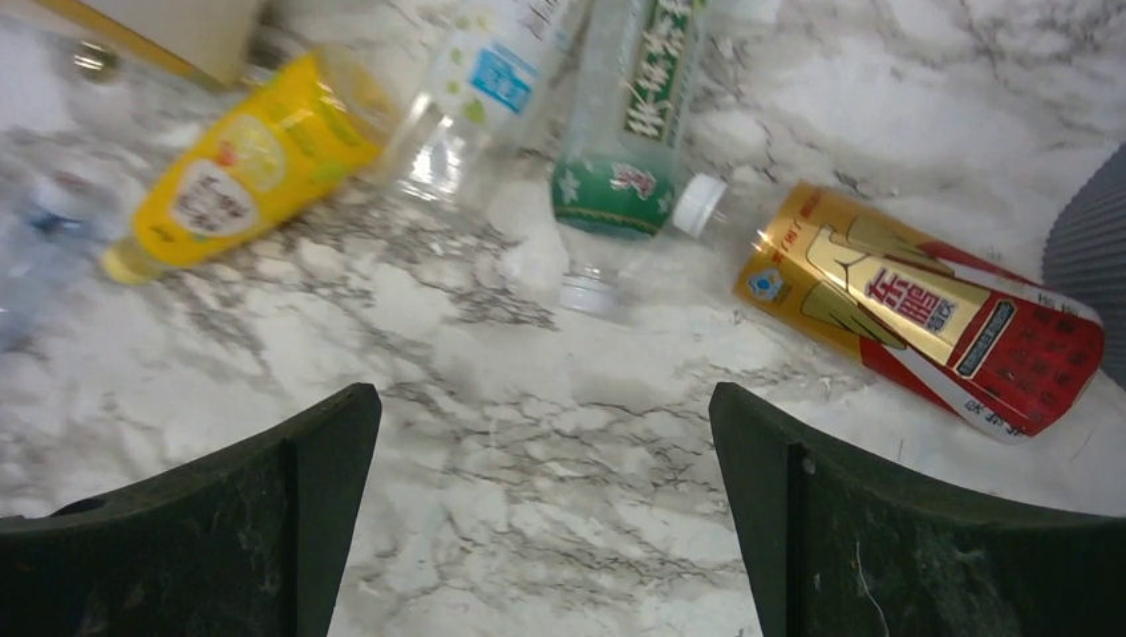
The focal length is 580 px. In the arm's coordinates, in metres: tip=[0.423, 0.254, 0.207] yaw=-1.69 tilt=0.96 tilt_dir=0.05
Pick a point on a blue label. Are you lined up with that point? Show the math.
Blue label: pixel (502, 76)
Going straight down, the gripper lands at: (629, 373)
Error right in the picture: about -0.053 m
Error up in the picture: about 0.152 m
Picture right, in the arm's axes = (cos(yaw), sin(yaw)) = (cos(-1.69), sin(-1.69)) = (-0.119, -0.993)
Picture up, in the arm's axes = (-sin(yaw), cos(yaw)) = (0.993, -0.119)
Move = error right * picture right + error up * picture up = -0.053 * (-0.119, -0.993) + 0.152 * (0.993, -0.119) = (0.157, 0.035) m
Target = tip + move = (0.423, 0.254) + (0.157, 0.035) = (0.580, 0.289) m
Length of the move = sqrt(0.157^2 + 0.035^2) = 0.161 m
Lined up (within 0.02 m)? 0.161 >= 0.02, so no
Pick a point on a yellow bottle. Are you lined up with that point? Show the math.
Yellow bottle: pixel (303, 133)
Going straight down, the gripper lands at: (629, 373)
Error right in the picture: about -0.164 m
Error up in the picture: about 0.130 m
Picture right, in the arm's axes = (cos(yaw), sin(yaw)) = (cos(-1.69), sin(-1.69)) = (-0.119, -0.993)
Picture up, in the arm's axes = (-sin(yaw), cos(yaw)) = (0.993, -0.119)
Move = error right * picture right + error up * picture up = -0.164 * (-0.119, -0.993) + 0.130 * (0.993, -0.119) = (0.149, 0.147) m
Target = tip + move = (0.423, 0.254) + (0.149, 0.147) = (0.572, 0.401) m
Length of the move = sqrt(0.149^2 + 0.147^2) = 0.209 m
Lined up (within 0.02 m)? 0.209 >= 0.02, so no
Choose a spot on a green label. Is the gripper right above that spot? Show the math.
Green label: pixel (663, 65)
Going straight down, the gripper lands at: (629, 373)
Error right in the picture: about 0.027 m
Error up in the picture: about 0.147 m
Picture right, in the arm's axes = (cos(yaw), sin(yaw)) = (cos(-1.69), sin(-1.69)) = (-0.119, -0.993)
Picture up, in the arm's axes = (-sin(yaw), cos(yaw)) = (0.993, -0.119)
Move = error right * picture right + error up * picture up = 0.027 * (-0.119, -0.993) + 0.147 * (0.993, -0.119) = (0.143, -0.044) m
Target = tip + move = (0.423, 0.254) + (0.143, -0.044) = (0.566, 0.210) m
Length of the move = sqrt(0.143^2 + (-0.044)^2) = 0.150 m
Lined up (within 0.02 m)? 0.150 >= 0.02, so no
